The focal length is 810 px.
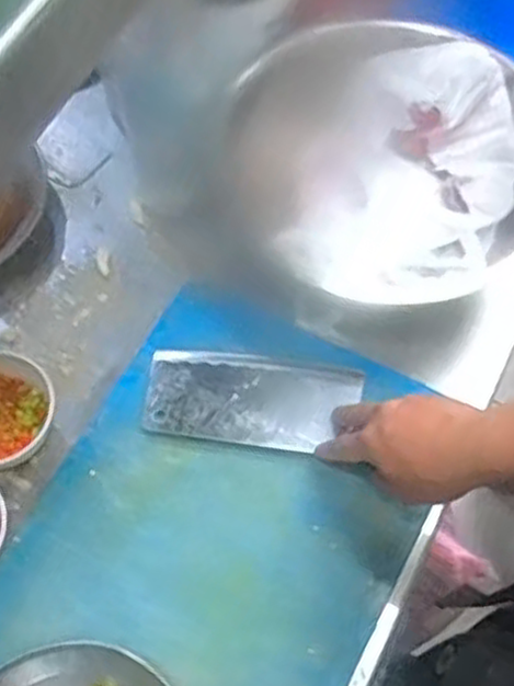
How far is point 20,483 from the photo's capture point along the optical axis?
70.4cm

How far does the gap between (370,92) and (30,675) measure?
0.546 meters

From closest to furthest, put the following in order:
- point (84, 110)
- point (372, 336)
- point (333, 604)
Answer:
1. point (333, 604)
2. point (372, 336)
3. point (84, 110)

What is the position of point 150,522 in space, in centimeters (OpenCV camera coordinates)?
(-9.0, 15.2, 67.5)

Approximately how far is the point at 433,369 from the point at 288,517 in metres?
0.224

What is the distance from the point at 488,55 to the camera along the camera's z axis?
2.528ft

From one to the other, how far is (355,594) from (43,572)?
0.257m

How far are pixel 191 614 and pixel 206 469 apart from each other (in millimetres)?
125

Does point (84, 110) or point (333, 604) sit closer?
point (333, 604)

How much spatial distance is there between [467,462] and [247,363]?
263 millimetres

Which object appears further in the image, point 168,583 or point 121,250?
point 121,250

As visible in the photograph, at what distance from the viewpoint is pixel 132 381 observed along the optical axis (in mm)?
746

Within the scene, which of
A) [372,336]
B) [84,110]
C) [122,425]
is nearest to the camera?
[122,425]

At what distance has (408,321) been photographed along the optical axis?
30.71 inches

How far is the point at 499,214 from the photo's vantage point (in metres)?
0.749

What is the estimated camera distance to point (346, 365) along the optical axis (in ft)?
2.450

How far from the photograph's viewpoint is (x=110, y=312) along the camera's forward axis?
798mm

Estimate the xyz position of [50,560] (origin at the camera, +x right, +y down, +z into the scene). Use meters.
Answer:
(-0.172, 0.181, 0.656)

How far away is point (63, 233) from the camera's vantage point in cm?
84.8

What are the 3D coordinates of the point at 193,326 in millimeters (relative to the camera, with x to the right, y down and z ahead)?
(-61, -15, 778)

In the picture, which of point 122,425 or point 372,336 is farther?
point 372,336

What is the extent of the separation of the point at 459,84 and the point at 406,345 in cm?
23.1

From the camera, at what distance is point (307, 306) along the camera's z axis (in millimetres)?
793
